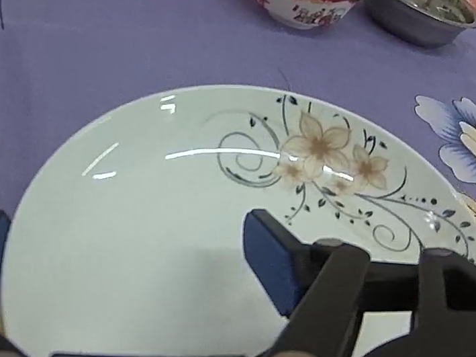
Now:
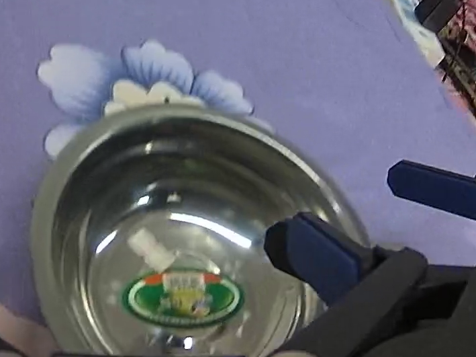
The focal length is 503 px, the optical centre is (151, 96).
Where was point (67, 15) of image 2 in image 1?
[412, 76]
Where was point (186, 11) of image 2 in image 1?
[473, 78]
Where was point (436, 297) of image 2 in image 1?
on the gripper
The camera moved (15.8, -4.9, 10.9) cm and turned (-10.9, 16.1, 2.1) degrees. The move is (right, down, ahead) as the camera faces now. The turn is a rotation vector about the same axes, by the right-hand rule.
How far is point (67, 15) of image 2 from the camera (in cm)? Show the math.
Match in image 1: (412, 76)
Lens distortion: too large to triangulate
Depth by eye ≈ 31.0 cm
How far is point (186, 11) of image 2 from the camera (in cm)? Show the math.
Match in image 1: (473, 78)
Lens distortion: too large to triangulate
Depth by eye ≈ 36.0 cm
